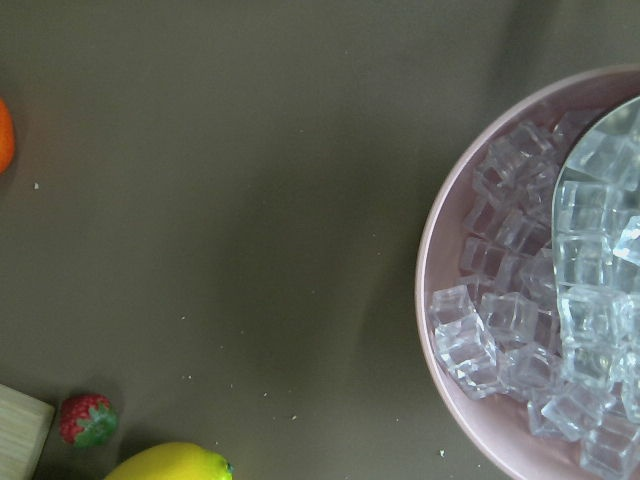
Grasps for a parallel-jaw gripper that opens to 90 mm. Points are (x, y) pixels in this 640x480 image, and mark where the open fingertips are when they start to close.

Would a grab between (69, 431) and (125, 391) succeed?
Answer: Yes

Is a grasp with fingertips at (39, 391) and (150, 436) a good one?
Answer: Yes

